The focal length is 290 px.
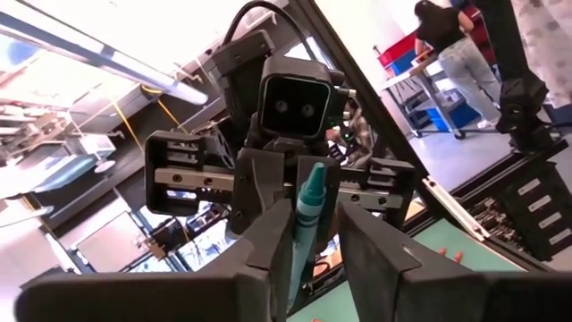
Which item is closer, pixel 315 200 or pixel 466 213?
pixel 315 200

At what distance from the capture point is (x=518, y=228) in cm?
56.6

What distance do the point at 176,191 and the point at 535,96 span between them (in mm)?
641

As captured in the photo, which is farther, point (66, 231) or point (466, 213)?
point (66, 231)

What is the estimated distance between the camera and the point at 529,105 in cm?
53.3

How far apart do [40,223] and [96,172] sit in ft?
3.032

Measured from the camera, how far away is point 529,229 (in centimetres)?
56.2

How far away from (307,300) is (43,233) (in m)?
4.266

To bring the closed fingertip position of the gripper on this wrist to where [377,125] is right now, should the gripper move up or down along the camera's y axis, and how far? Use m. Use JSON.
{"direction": "up", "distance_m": 0.094}

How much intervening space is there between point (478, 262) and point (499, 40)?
39.7 cm

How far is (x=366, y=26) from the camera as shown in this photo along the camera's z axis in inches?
136.26

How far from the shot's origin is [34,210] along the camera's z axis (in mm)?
3532

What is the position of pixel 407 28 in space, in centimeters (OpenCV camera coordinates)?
(139.4, -159.0, 337.9)

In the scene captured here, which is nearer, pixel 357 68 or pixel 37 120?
pixel 357 68

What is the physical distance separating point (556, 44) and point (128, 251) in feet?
14.036

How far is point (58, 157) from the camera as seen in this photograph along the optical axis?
3.204 meters

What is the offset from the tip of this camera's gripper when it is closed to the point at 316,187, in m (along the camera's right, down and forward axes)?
(0.000, -0.011, -0.009)

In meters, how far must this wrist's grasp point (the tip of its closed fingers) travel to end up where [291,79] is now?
0.117

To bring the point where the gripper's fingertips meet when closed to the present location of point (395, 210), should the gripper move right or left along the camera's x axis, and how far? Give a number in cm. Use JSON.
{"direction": "right", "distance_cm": 7.1}

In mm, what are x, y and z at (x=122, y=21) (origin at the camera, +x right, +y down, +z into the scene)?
(-1495, -1276, 2584)

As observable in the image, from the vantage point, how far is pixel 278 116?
21.1 centimetres

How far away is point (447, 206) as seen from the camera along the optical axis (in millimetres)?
530

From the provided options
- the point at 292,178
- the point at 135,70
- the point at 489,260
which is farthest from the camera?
the point at 135,70

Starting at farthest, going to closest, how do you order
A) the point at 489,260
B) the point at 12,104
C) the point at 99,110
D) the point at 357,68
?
the point at 99,110 > the point at 12,104 > the point at 357,68 > the point at 489,260

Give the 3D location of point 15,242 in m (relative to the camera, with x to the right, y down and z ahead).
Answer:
(-3.232, 0.940, 3.395)

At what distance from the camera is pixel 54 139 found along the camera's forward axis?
3146mm

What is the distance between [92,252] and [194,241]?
1.290 m
